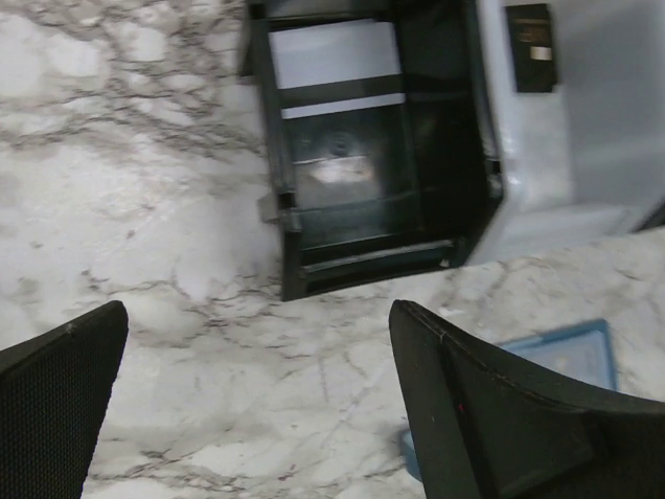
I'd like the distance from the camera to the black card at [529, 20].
313 mm
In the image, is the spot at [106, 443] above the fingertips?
No
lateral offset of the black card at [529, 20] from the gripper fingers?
Right 183 mm
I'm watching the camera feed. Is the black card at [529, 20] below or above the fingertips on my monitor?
Above
